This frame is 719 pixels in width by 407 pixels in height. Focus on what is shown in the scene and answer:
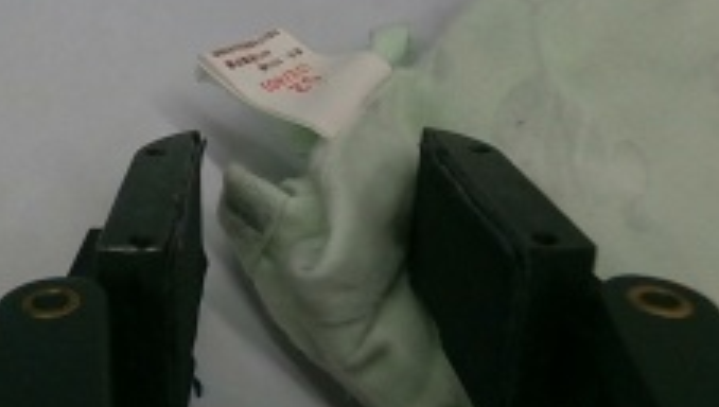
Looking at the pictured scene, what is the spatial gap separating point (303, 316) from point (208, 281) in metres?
0.030

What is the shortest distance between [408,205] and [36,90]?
7.5 centimetres

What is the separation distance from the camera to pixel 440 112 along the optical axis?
0.341 ft

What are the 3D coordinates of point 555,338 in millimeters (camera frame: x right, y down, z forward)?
(19, 13, 73)

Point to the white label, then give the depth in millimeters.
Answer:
[268,81], 95 millimeters

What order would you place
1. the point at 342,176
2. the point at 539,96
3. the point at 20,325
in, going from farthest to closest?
the point at 539,96 → the point at 342,176 → the point at 20,325

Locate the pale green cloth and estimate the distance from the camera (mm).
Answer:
(672, 157), 110 mm

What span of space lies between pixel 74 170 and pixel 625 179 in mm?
89

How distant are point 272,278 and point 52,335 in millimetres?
35

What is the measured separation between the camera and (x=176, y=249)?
0.237 feet

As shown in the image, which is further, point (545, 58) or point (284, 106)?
point (545, 58)

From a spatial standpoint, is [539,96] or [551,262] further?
[539,96]

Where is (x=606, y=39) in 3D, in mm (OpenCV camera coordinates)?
(41, -28, 123)

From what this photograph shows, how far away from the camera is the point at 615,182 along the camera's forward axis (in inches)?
4.21

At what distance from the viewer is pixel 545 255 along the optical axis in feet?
0.230

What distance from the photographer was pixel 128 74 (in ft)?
0.412

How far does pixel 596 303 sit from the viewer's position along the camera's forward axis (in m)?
0.071

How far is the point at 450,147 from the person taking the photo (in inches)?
3.46

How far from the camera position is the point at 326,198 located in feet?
0.290
